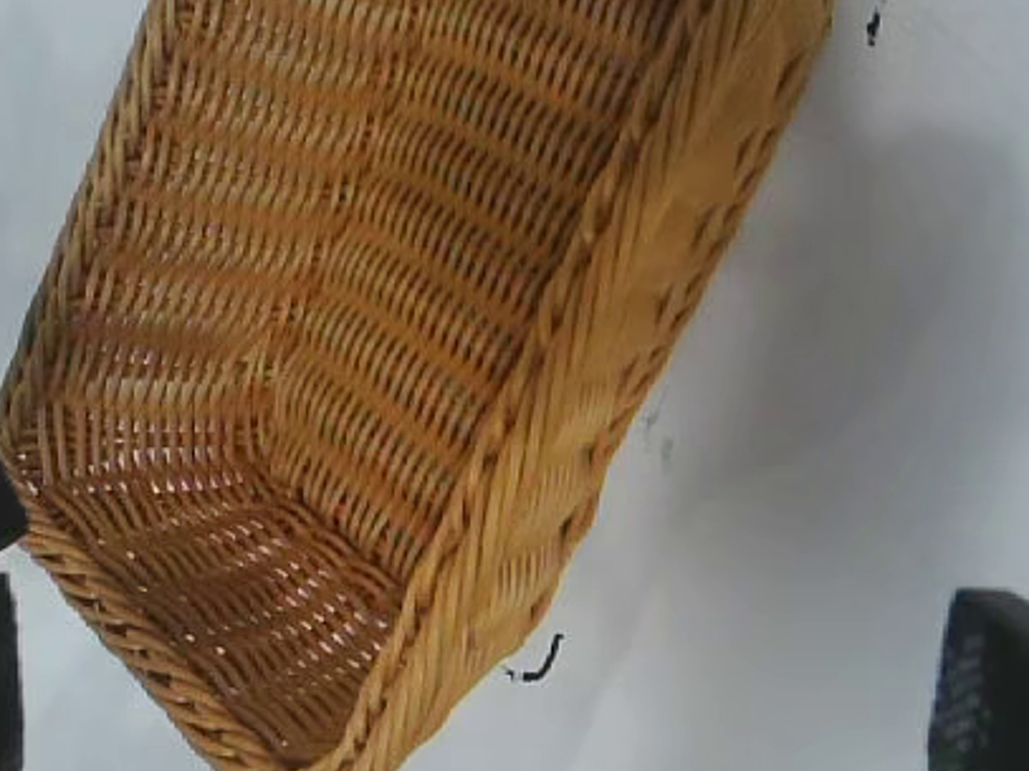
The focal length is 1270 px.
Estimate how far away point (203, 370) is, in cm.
41.2
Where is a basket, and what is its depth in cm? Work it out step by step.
Pixel: (489, 11)
Edges: (103, 126), (672, 336)
Size in pixels = √((672 - 103)² + (336 - 126)²) = 607 px
Physical size ≈ 17.2 cm
Distance from the camera = focal length · physical size / size in pixels = 1270 · 17.2 / 607 = 36.0 cm
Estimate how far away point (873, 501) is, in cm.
30.3
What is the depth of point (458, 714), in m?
0.38
